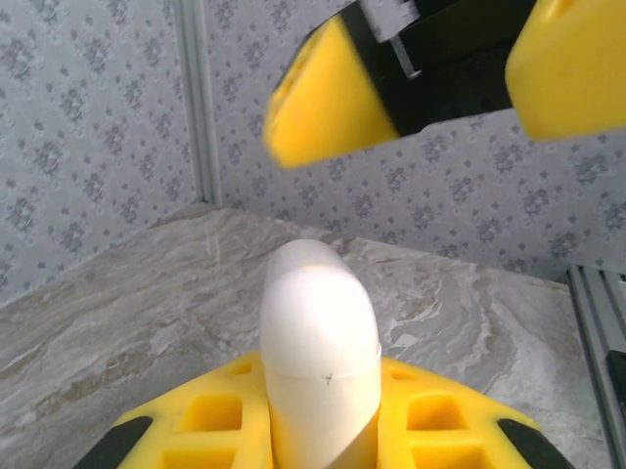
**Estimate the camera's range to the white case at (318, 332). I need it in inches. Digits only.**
2.4

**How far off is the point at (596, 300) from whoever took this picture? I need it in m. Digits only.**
0.553

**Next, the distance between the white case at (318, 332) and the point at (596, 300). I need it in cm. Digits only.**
64.3

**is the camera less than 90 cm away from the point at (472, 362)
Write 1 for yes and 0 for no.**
1

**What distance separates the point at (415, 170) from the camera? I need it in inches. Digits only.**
26.8

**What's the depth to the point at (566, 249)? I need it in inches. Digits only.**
24.9

